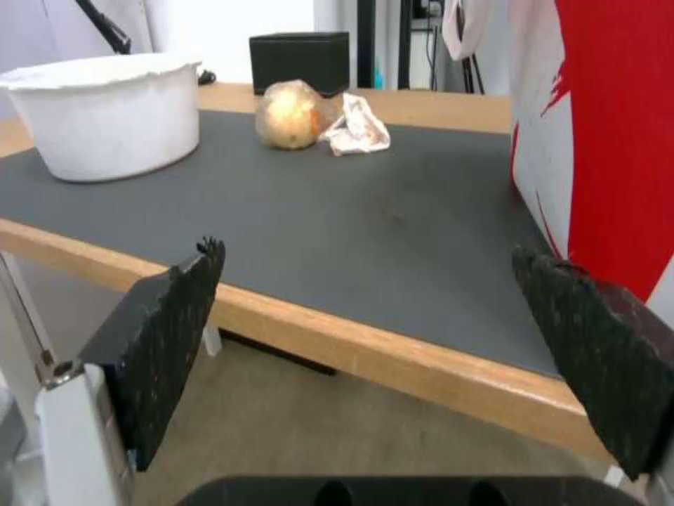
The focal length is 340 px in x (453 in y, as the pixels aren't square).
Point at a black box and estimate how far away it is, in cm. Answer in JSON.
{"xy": [314, 58], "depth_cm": 73.5}
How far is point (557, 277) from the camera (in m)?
0.10
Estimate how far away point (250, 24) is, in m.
0.90
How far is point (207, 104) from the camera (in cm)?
77.0
